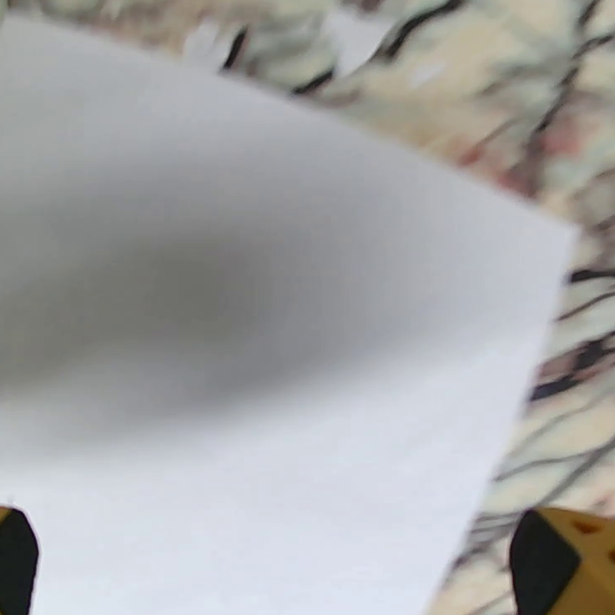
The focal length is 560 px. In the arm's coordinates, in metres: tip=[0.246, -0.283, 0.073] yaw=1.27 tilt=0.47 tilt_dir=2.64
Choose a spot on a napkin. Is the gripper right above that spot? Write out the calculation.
Napkin: at (224, 279)
Going straight down, the gripper lands at: (222, 427)
Offset right in the picture ≈ 0.002 m
Offset up in the picture ≈ 0.042 m
Picture right, in the arm's axes = (cos(yaw), sin(yaw)) = (cos(1.27), sin(1.27)) = (0.296, 0.955)
Picture up, in the arm's axes = (-sin(yaw), cos(yaw)) = (-0.955, 0.296)
Move = offset right × picture right + offset up × picture up = 0.002 × (0.296, 0.955) + 0.042 × (-0.955, 0.296) = (-0.040, 0.014) m
New position = tip + move = (0.246, -0.283) + (-0.040, 0.014) = (0.206, -0.269) m
Length of the move = √((-0.040)² + 0.014²) = 0.042 m
Lined up (within 0.02 m)? 0.042 ≥ 0.02, so no
